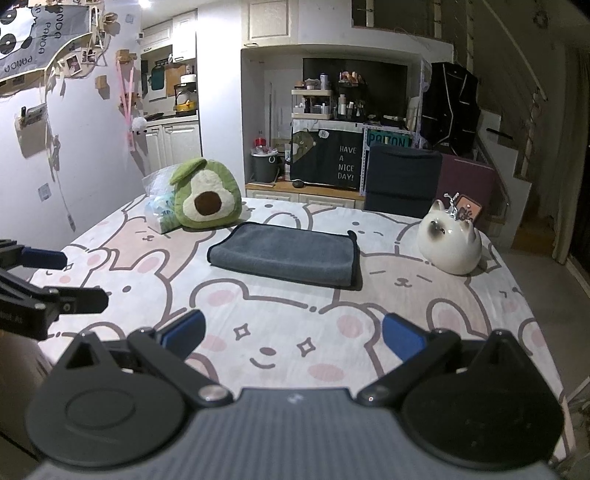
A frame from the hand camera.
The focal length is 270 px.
### Taking pixel <134, 192> as the closer one, how much farther is pixel <276, 66>?
1. 0.5 metres 2. 1.0 metres
2

### Depth to pixel <428, 120>, please.
1. 13.9 metres 2. 1.7 metres 3. 3.4 metres 4. 6.9 metres
2

### Find the depth of pixel <223, 144>.
1. 2.2 metres 2. 1.4 metres
1

### How far away from the viewer does pixel <509, 149> sit?
1. 0.7 metres 2. 1.6 metres
2

### Which is the closer of the two, pixel <473, 139> or pixel <161, 98>?
1. pixel <473, 139> 2. pixel <161, 98>
1

